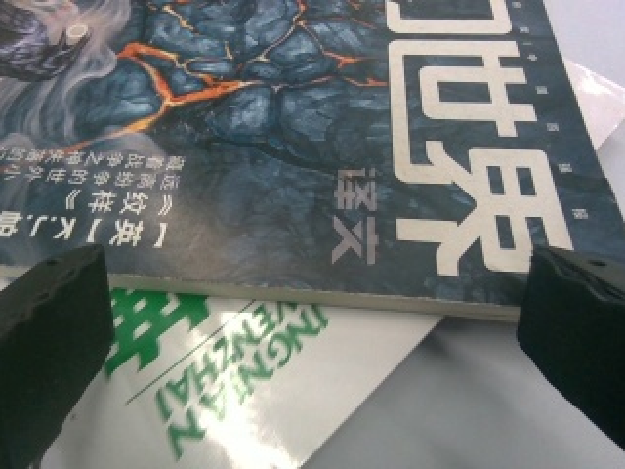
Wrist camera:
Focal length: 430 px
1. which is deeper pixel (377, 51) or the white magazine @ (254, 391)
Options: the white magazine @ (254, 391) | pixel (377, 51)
pixel (377, 51)
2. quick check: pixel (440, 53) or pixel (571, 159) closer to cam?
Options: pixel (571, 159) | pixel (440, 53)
pixel (571, 159)
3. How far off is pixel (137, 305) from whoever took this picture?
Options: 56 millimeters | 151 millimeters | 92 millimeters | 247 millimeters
92 millimeters
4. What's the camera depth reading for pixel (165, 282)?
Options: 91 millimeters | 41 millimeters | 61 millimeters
91 millimeters
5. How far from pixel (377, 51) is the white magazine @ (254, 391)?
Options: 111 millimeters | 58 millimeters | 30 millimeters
111 millimeters
